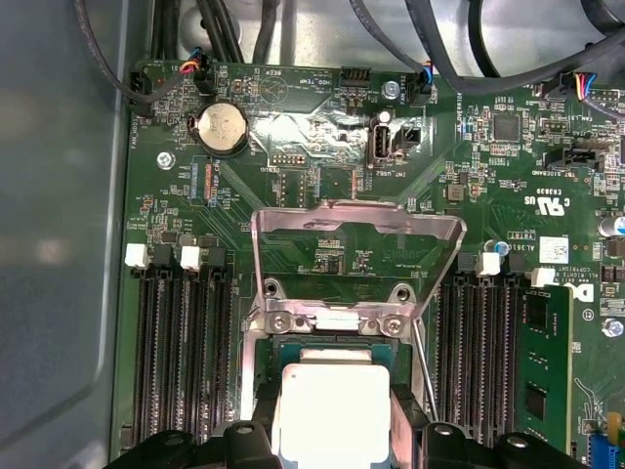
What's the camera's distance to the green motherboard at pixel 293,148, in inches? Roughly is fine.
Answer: about 7 in
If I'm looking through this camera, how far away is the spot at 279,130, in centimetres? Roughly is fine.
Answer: about 17 cm
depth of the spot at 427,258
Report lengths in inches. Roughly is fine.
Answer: about 7 in
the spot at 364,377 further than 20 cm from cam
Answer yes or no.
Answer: no
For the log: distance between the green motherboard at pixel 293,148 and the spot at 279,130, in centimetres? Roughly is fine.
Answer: about 1 cm
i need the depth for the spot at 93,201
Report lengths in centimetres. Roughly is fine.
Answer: about 14 cm
